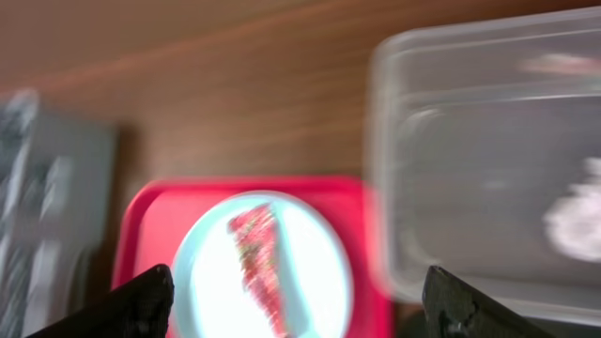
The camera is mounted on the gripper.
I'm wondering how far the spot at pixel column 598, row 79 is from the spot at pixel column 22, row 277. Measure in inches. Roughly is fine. 22 inches
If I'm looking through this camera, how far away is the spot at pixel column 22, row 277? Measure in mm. 303 millimeters
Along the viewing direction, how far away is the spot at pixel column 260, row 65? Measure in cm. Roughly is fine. 38 centimeters
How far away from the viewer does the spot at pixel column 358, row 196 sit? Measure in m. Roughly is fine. 0.30 meters
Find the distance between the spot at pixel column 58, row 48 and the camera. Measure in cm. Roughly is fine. 50 centimeters
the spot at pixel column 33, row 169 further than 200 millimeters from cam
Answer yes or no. Yes
